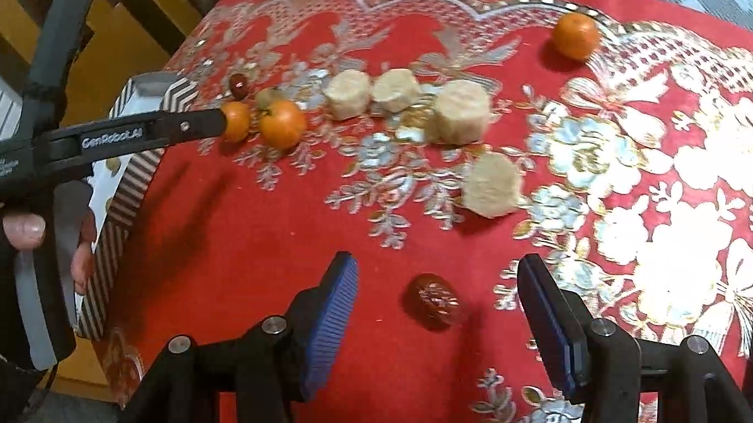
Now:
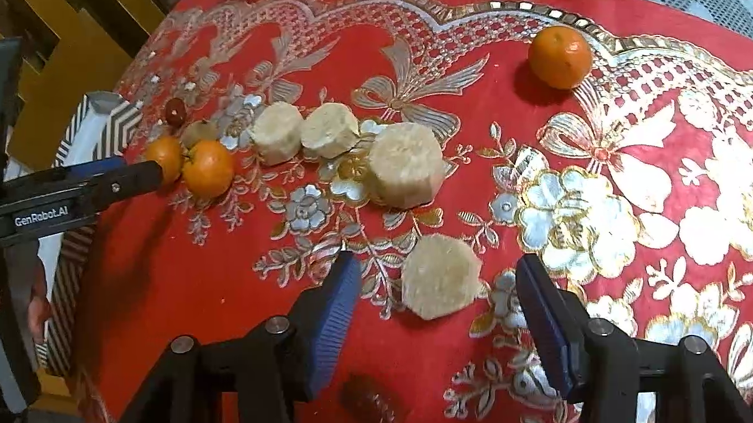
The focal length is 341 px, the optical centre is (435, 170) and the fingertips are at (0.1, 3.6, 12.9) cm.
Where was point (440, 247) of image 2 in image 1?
[496, 162]
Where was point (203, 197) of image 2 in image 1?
[277, 148]
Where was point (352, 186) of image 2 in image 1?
[415, 131]
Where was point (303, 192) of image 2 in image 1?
[372, 138]
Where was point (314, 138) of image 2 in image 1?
[384, 94]
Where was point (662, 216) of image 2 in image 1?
[659, 151]
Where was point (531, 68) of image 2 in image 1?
[554, 46]
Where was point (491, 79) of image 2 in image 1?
[523, 54]
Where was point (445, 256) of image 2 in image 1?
[499, 168]
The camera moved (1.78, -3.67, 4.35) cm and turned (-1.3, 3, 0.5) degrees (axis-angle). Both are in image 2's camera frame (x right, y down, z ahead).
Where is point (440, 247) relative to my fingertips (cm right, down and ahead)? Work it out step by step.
Same point in image 1: (496, 162)
Lens distortion: small
With the camera's turn undone = (496, 162) rotated by (1.3, -3, -0.5) degrees = (478, 154)
Parallax in y = 154 - 247 = -93 px
Pixels from centre = 154 - 170 = -16 px
Depth = (focal length * move down - pixels from centre * move ahead) / parallax = (341 * (-3.67) - (-16) * 4.35) / (-93) = (-1251.47 - (-69.6)) / (-93) = -1181.87 / (-93) = 12.7 cm
Right of the camera = (x - centre x) * depth / focal length = (440 - 435) * 12.7 / 341 = 0.2 cm
Down from the camera = (y - centre y) * depth / focal length = (247 - 170) * 12.7 / 341 = 2.9 cm
Offset = (right, down, depth) - fingertips = (0.2, 2.9, 12.7) - (0.1, 3.6, 12.9) = (0.1, -0.7, -0.2) cm
Between the fingers? yes
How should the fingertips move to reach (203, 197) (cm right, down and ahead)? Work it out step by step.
Same point in image 1: (277, 148)
Lens distortion: too large to triangulate
Estimated depth: about 16.9 cm
Right of the camera: about -13.9 cm
Down from the camera: about 1.6 cm
Offset = (right, down, depth) - fingertips = (-13.9, 1.6, 16.9) - (0.1, 3.6, 12.9) = (-14.0, -2.0, 4.0) cm
Between the fingers? no
